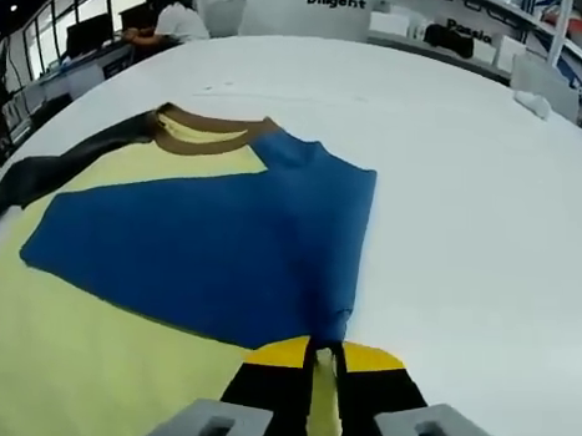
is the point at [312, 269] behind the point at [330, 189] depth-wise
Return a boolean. false
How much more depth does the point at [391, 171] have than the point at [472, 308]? Subtracting the depth of the point at [472, 308] from that of the point at [391, 171] gives 0.090 meters.
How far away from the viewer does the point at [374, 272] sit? From the viewpoint of this photo, the point at [374, 272] is 0.149 meters away.
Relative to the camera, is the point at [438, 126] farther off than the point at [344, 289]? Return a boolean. true
